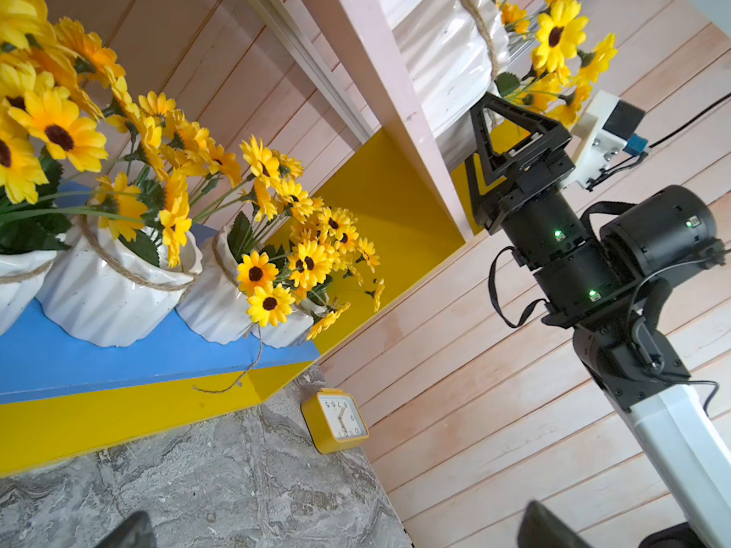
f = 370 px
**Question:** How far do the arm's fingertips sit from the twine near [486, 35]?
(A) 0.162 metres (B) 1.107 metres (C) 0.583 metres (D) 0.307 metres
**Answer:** D

